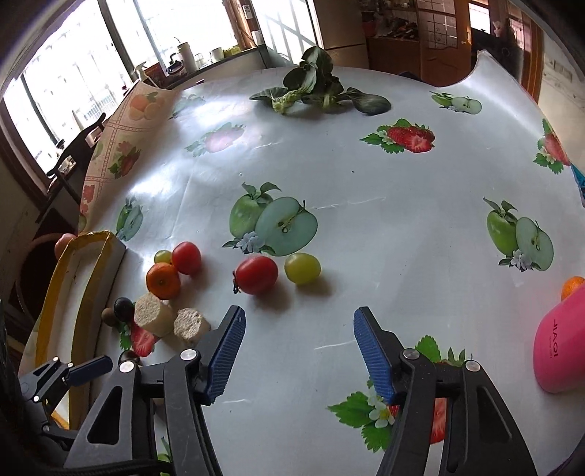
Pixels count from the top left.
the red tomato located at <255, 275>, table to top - 2.4 cm
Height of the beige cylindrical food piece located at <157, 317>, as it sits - 3.7 cm
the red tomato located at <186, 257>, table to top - 2.3 cm
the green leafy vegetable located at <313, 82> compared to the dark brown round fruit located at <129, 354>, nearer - the dark brown round fruit
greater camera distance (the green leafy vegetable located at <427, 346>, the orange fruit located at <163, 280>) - the orange fruit
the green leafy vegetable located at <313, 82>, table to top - 6.7 cm
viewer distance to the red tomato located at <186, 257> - 19.1 cm
